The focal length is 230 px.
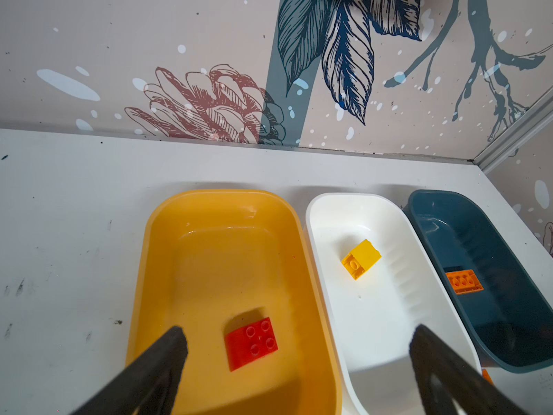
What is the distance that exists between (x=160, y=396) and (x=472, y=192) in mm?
676

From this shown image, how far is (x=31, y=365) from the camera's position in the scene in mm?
221

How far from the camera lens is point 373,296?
316 millimetres

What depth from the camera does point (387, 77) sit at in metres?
0.418

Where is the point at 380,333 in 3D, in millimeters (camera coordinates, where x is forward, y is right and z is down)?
(290, 134, 150)

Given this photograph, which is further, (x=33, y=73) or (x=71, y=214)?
(x=33, y=73)

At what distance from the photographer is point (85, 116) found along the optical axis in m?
0.388

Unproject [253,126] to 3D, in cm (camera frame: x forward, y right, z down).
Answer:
(45.0, -4.2, -14.5)

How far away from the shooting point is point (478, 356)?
250mm

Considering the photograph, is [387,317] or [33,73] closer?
[387,317]

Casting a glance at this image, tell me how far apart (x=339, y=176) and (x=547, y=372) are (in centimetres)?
41.3

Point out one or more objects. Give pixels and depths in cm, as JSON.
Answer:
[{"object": "white tray", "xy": [379, 323], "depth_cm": 29.7}, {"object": "glossy yellow-orange tray", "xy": [167, 251], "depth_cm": 28.1}, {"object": "square red brick", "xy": [251, 343], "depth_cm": 24.0}]

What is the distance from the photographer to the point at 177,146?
397 millimetres

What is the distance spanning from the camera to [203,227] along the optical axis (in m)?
0.312

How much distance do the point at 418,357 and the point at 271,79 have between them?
402mm

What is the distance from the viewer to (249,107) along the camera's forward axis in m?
0.420

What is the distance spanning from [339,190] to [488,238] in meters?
0.260

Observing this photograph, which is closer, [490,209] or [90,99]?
[90,99]
